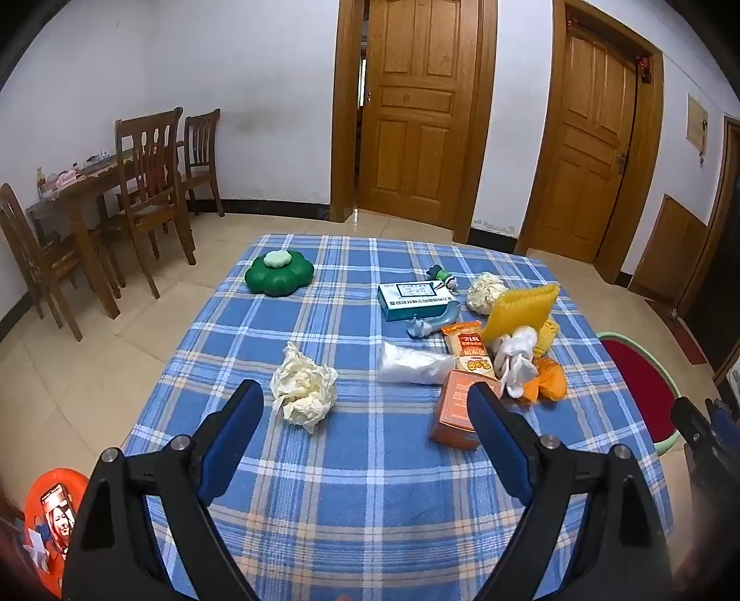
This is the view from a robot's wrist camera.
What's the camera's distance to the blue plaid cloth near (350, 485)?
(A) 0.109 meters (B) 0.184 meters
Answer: (B)
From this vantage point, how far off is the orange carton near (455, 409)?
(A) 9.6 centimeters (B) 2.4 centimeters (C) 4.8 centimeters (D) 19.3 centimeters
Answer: (D)
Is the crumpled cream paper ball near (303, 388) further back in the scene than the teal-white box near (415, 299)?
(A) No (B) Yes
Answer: (A)
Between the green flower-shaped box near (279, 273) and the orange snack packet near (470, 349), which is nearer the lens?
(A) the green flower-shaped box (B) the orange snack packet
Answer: (B)
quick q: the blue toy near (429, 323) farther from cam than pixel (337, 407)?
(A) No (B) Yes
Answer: (B)
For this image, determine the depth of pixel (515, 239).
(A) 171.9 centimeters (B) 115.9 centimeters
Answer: (A)
